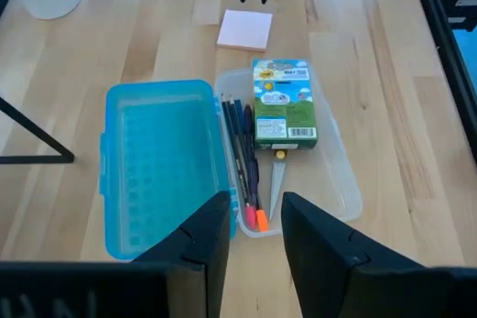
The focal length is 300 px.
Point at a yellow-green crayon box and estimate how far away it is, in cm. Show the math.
Position in the image: (283, 102)
Opposite edges: (254, 105), (312, 102)
Span in the image = sqrt((312 - 254)^2 + (105 - 102)^2) = 58 px
Actual span: about 7.0 cm
Depth = focal length * actual span / span in the image = 300 * 7.0 / 58 = 36.2 cm
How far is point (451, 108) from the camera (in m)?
0.396
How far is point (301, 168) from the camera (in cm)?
36.7
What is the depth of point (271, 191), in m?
0.354
